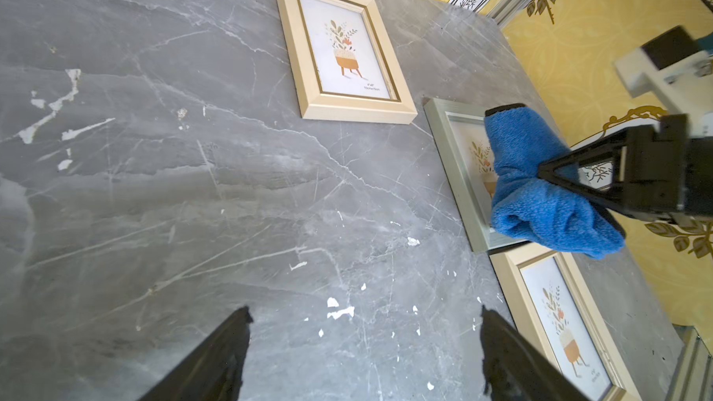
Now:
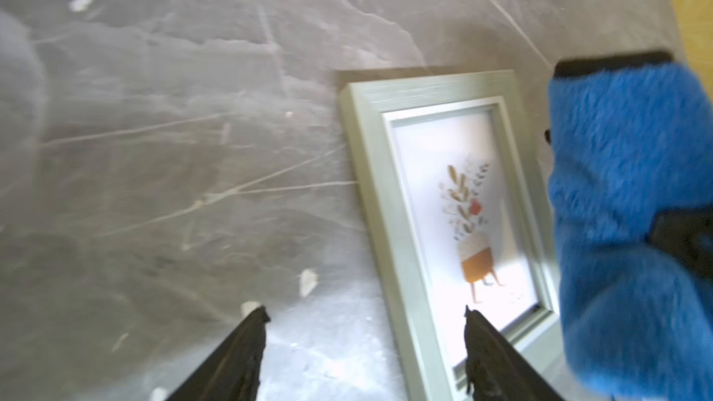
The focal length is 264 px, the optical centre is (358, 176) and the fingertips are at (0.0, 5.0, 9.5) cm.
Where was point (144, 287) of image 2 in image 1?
[102, 367]
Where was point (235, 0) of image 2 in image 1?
[179, 140]
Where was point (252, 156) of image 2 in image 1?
[193, 247]
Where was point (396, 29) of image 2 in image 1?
[305, 136]
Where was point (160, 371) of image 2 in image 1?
out of view
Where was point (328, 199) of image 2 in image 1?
[257, 270]
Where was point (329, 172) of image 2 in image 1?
[257, 248]
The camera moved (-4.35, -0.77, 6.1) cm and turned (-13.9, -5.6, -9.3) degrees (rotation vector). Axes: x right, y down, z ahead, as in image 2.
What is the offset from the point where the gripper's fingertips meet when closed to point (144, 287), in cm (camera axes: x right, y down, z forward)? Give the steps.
Same point in image 1: (102, 367)
Lens distortion: small, but non-square pixels can throw off triangulation
Depth ≈ 11.2 cm
Right of the camera ≈ -9.1 cm
Down from the camera ≈ 4.4 cm
From the fingertips = (right, down, depth) − fingertips = (-9.1, 4.4, 11.2) − (0.0, 5.0, 9.5) = (-9.1, -0.6, 1.7) cm
Between the fingers? no
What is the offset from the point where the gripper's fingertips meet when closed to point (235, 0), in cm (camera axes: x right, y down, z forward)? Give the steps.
Same point in image 1: (179, 140)
Lens distortion: small, but non-square pixels can throw off triangulation
Depth ≈ 14.2 cm
Right of the camera ≈ -6.6 cm
Down from the camera ≈ -8.9 cm
From the fingertips = (right, down, depth) − fingertips = (-6.6, -8.9, 14.2) − (0.0, 5.0, 9.5) = (-6.6, -13.9, 4.7) cm
Between the fingers? no
